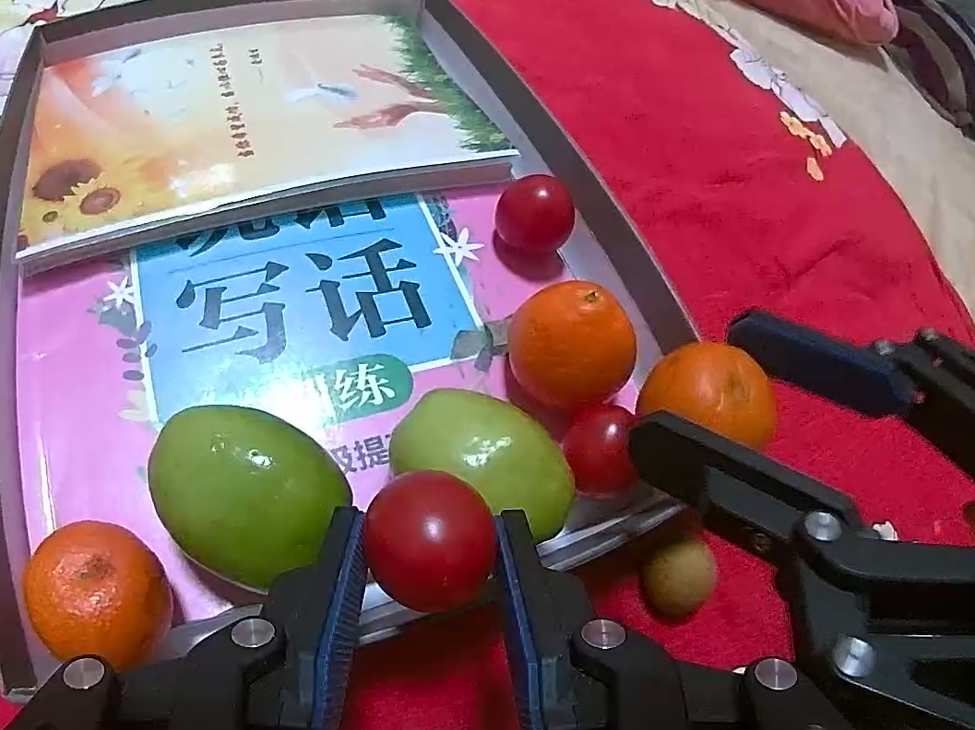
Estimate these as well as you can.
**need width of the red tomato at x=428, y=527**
1.0 inches

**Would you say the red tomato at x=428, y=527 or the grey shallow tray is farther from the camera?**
the grey shallow tray

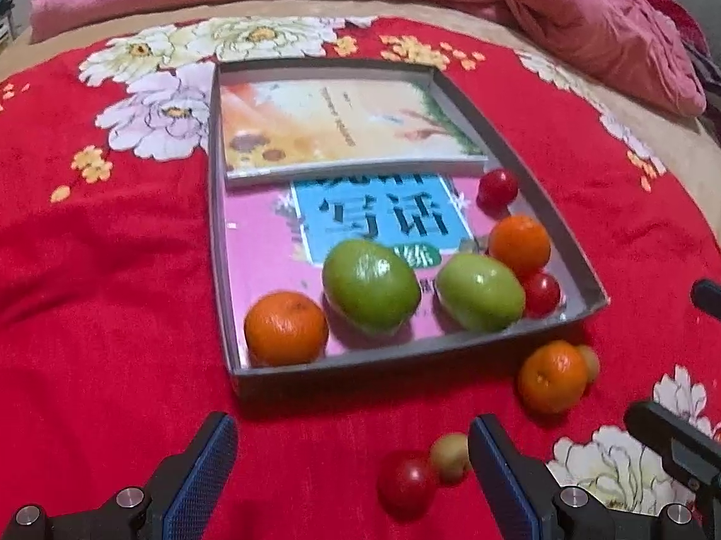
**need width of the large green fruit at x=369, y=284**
2.0 inches

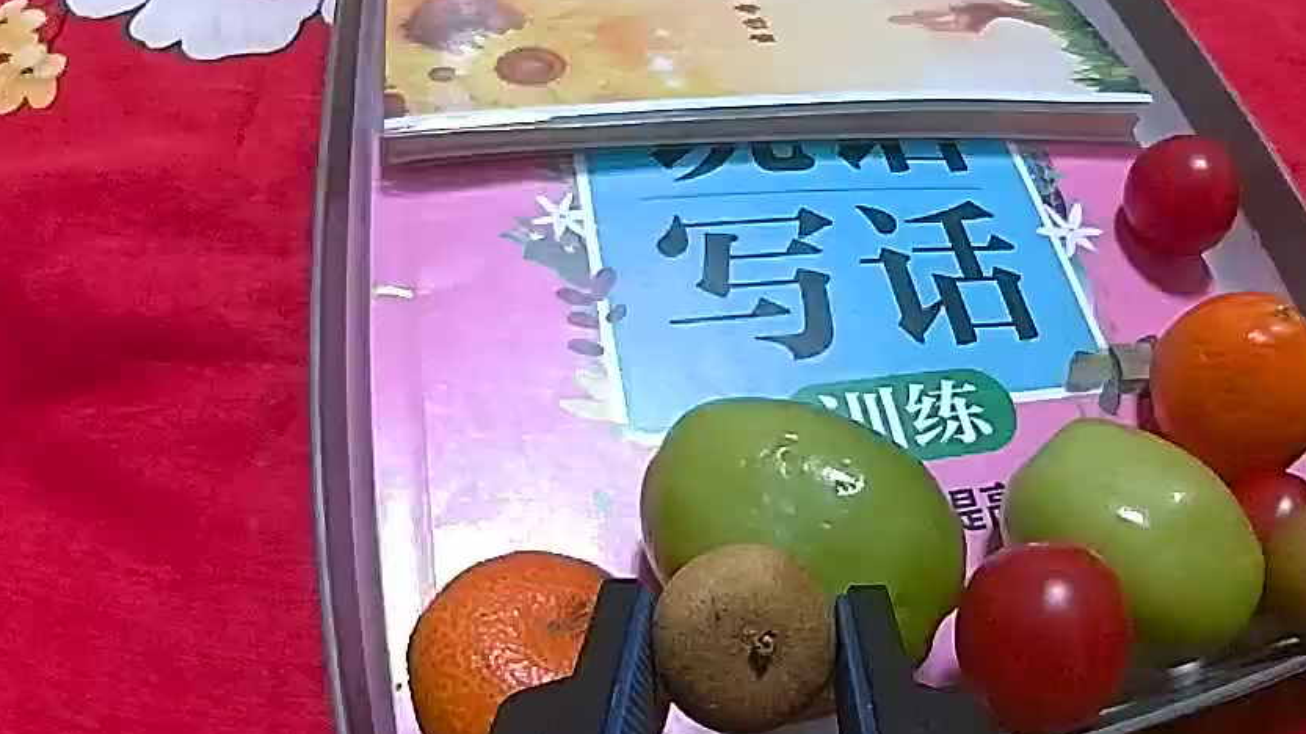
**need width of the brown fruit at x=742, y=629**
0.8 inches

